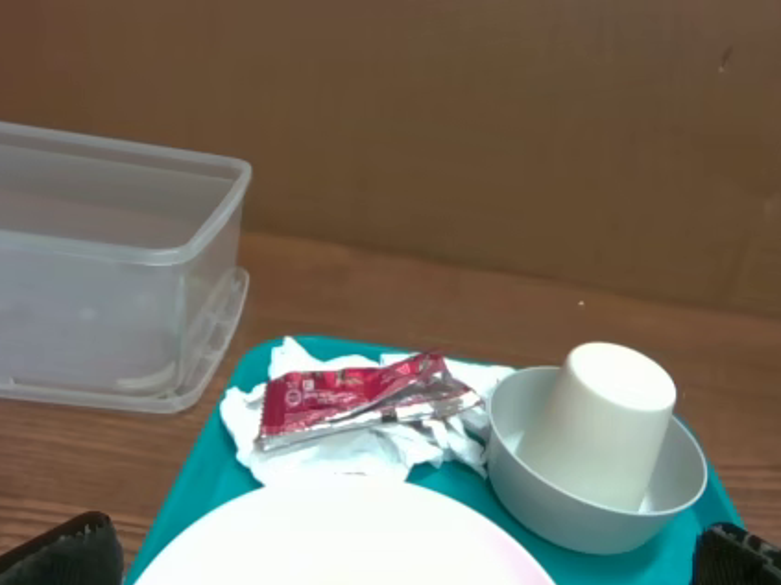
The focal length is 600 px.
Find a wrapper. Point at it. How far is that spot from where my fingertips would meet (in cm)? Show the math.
Where the fingertips would meet: at (403, 546), depth ≈ 9.5 cm
Wrapper: at (353, 392), depth ≈ 33.6 cm
Ahead = object depth − fingertip depth = 33.6 − 9.5 = 24.1 cm
Right of the fingertips ≈ -3.0 cm
Down from the fingertips ≈ -0.1 cm
Straight-line distance = √(ahead² + right² + down²) = √(24.1² + (-3.0)² + (-0.1)²) = 24.3 cm
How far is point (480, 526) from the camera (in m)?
0.274
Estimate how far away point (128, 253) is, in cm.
30.1
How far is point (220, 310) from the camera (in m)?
0.424
